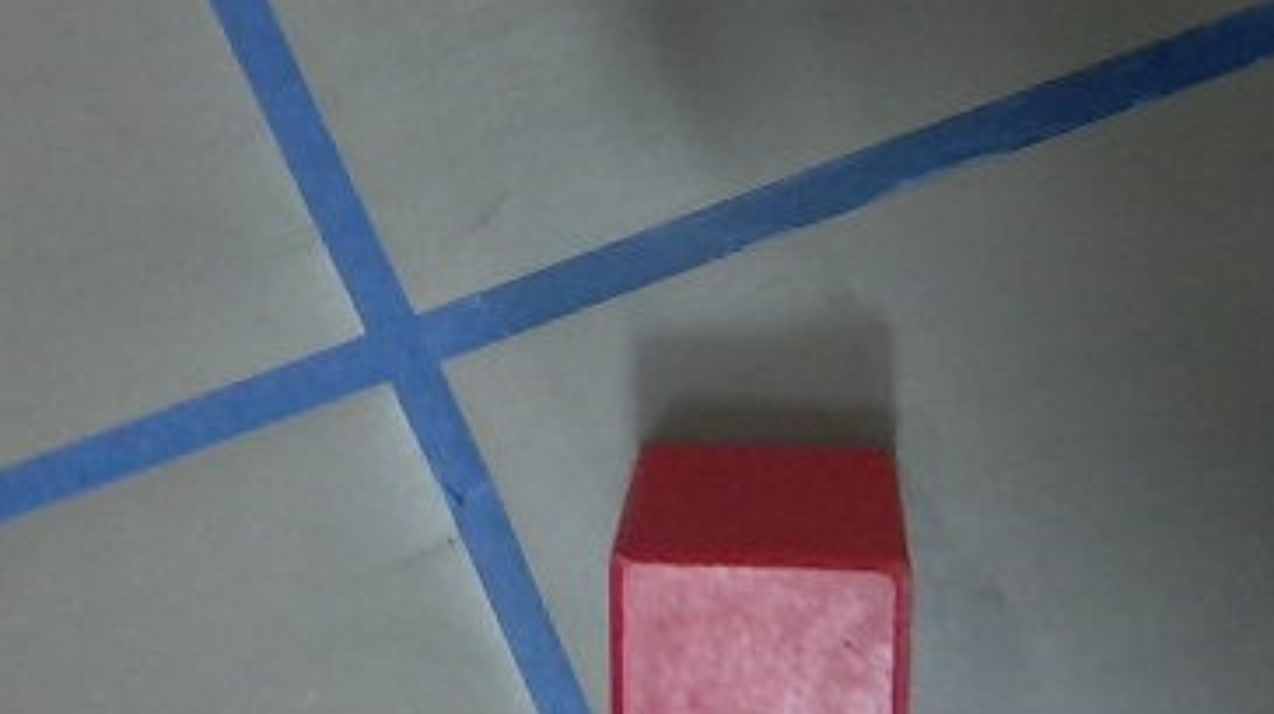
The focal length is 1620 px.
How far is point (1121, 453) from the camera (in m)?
0.306
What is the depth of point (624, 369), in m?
0.308
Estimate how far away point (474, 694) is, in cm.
32.3
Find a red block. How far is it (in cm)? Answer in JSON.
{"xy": [764, 589], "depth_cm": 26.5}
